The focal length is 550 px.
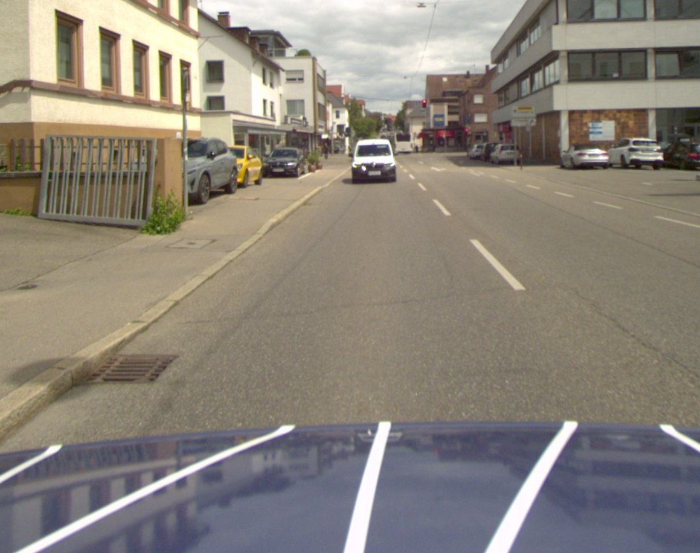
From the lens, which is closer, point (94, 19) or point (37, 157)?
point (37, 157)

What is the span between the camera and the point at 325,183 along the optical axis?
23.0m

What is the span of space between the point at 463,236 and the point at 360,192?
917 cm

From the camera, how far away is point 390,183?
904 inches

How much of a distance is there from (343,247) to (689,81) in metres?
30.9

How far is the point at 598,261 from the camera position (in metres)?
7.55

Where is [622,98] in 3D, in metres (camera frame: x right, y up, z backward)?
(16.37, 10.46, -30.43)

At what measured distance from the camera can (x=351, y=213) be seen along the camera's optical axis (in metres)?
13.4

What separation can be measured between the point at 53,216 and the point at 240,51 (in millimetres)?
33361

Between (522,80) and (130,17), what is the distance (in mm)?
39575

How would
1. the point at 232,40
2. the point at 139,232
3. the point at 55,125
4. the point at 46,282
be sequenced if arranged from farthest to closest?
the point at 232,40 > the point at 55,125 > the point at 139,232 > the point at 46,282

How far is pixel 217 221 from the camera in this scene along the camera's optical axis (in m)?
11.4

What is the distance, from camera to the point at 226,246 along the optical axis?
9.43 m

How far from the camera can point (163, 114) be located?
16975 millimetres

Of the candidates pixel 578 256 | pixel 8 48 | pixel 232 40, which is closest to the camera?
pixel 578 256

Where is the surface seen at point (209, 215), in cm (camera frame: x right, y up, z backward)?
(-304, 140, -1232)

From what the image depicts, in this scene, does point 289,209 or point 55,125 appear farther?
point 289,209

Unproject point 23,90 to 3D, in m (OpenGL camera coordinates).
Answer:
(-6.23, 3.57, -10.45)

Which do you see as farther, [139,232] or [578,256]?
[139,232]

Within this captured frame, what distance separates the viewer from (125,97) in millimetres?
14395

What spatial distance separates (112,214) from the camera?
1032cm

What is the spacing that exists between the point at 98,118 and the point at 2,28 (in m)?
3.09

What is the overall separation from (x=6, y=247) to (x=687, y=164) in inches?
1162
